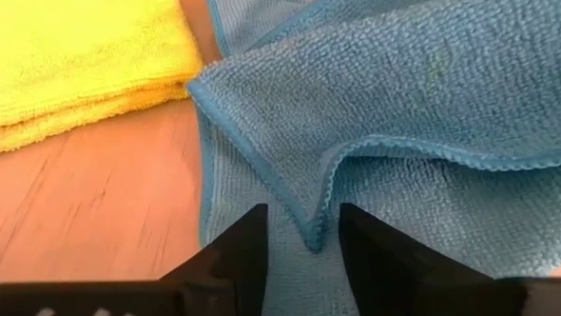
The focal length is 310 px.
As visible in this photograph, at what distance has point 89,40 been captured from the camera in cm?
16.2

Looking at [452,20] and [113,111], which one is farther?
[113,111]

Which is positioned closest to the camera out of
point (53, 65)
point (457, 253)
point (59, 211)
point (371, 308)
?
point (371, 308)

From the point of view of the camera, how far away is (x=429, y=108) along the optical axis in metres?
0.10

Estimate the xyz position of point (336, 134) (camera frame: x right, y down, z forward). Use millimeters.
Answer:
(20, -8, 111)

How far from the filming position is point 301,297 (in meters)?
0.11

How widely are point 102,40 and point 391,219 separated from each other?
0.547 feet

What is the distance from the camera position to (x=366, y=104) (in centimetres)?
10.2

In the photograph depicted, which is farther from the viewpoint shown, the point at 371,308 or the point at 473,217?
the point at 473,217

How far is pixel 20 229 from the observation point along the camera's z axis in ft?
0.40

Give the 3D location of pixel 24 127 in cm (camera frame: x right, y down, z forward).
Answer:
(-11.7, -1.4, 13.9)

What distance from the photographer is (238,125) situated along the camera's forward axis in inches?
4.79

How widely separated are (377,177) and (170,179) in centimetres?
8.6

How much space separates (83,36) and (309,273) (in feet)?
0.54

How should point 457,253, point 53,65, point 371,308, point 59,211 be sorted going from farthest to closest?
point 53,65, point 59,211, point 457,253, point 371,308

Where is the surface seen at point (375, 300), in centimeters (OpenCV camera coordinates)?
(2.4, 3.5, 7.6)

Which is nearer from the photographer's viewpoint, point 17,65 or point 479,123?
point 479,123

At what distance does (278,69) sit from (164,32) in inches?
3.74

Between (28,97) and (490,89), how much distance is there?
0.18 m

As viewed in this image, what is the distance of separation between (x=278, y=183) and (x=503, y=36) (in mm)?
84

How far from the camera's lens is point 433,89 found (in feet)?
0.31

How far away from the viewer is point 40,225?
0.12 m

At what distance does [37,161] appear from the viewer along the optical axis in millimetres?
140
